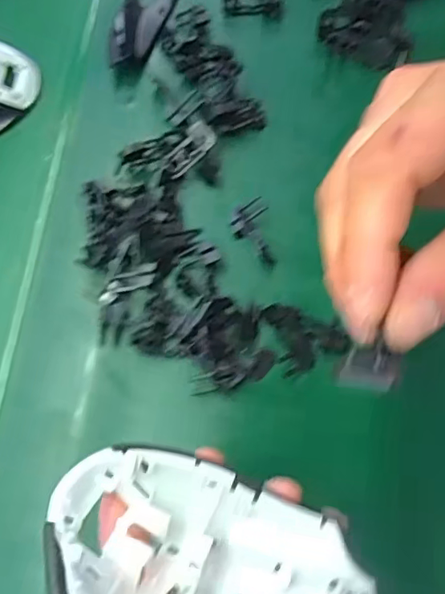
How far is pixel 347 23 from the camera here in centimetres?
38.8

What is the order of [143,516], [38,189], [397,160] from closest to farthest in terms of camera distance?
[397,160]
[143,516]
[38,189]

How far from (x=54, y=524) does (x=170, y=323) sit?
6.62 inches

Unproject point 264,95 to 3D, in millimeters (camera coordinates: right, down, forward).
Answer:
(28, -138, 381)

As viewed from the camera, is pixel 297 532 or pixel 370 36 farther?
pixel 370 36

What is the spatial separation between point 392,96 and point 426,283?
0.072 metres

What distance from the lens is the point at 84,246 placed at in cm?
35.6

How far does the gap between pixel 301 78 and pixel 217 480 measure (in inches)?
11.32

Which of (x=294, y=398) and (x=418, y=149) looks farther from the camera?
(x=294, y=398)

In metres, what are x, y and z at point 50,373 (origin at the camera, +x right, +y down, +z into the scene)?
(-0.109, 0.048, 0.340)

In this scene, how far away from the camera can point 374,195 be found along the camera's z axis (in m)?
0.178

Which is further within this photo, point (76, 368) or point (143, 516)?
point (76, 368)

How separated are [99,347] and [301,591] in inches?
7.51

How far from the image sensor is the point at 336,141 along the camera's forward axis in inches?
14.85

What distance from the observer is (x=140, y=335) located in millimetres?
335

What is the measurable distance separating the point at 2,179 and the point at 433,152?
30.6cm

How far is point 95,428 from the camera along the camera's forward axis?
0.333 metres

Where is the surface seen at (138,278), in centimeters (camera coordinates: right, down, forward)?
(-5.3, -1.1, 33.8)

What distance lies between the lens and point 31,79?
39.0 centimetres

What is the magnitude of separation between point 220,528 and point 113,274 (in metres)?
0.181

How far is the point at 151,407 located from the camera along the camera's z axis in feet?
1.116

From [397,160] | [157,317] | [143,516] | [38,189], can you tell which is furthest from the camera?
[38,189]

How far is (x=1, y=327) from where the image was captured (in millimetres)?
384
